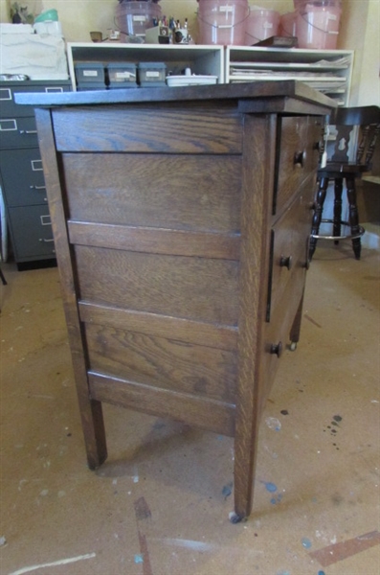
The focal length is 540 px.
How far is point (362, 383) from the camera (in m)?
2.470
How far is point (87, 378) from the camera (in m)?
2.001
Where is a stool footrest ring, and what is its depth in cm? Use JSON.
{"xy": [340, 237], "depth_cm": 353.1}
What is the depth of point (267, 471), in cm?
210.1
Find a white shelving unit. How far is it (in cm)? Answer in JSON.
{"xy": [231, 62], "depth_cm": 354.8}
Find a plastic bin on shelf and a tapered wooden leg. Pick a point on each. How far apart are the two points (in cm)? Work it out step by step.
Plastic bin on shelf: at (261, 25), depth ≈ 370.0 cm
Tapered wooden leg: at (318, 214), depth ≈ 374.2 cm
Gap in the image plane ≈ 133.6 cm
Depth gap = 374.2 − 370.0 = 4.2 cm
Straight-line distance = √(gap in the image plane² + depth gap²) = √(133.6² + 4.2²) = 133.7 cm
